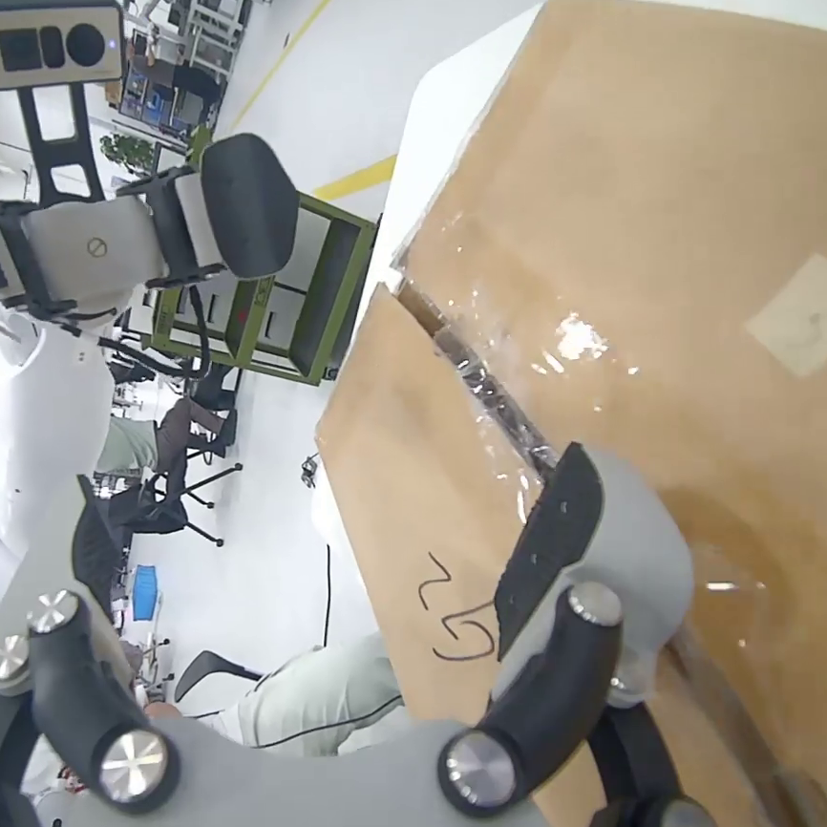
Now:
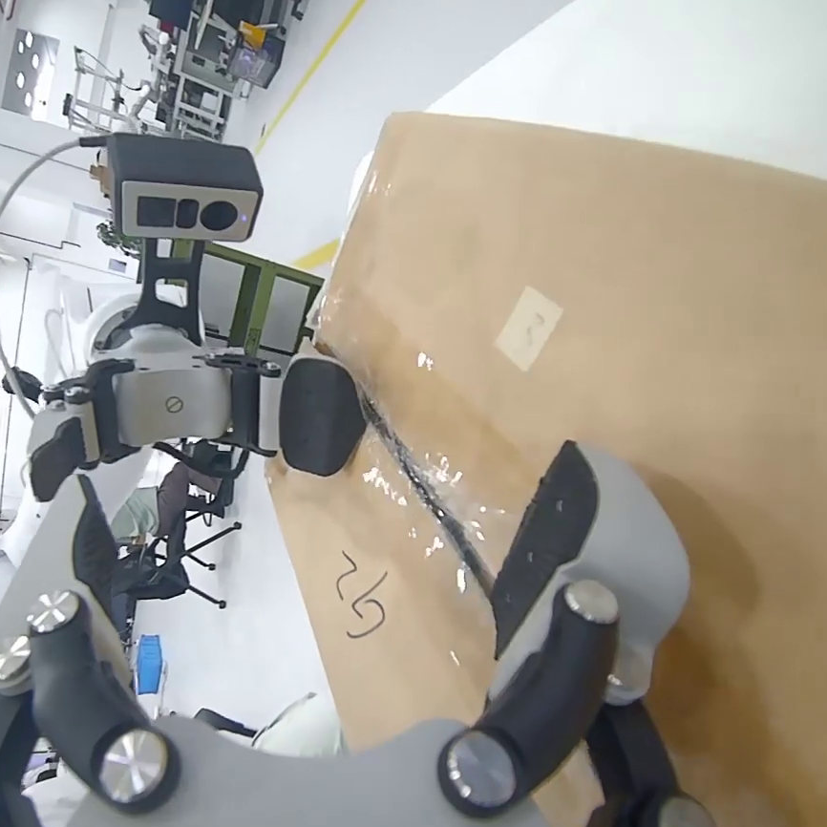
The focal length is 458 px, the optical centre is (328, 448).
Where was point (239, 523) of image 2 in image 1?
[240, 464]
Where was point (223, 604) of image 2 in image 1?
[221, 542]
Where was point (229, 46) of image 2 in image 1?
out of view
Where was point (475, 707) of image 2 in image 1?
hidden
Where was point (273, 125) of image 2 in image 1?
[298, 35]
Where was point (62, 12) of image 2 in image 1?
out of view
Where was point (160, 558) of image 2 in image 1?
[160, 494]
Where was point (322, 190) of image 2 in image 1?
[349, 113]
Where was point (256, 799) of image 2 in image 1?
on the gripper
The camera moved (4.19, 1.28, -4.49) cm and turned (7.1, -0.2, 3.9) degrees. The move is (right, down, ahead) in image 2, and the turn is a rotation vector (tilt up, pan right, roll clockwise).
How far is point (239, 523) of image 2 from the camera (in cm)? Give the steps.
Same point in image 1: (240, 464)
Lens distortion: small
Corrected for the turn = (240, 464) rotated by (-7.1, 0.2, -3.9) degrees = (244, 527)
Disparity in x = 244 - 239 = 5 px, too small to triangulate
Depth by eye: about 273.9 cm
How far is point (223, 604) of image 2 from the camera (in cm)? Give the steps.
Same point in image 1: (221, 542)
Lens distortion: small
Corrected for the turn = (221, 542) rotated by (-7.1, 0.2, -3.9) degrees = (228, 610)
Disparity in y = 610 - 604 = 6 px, too small to triangulate
Depth by eye: about 280.2 cm
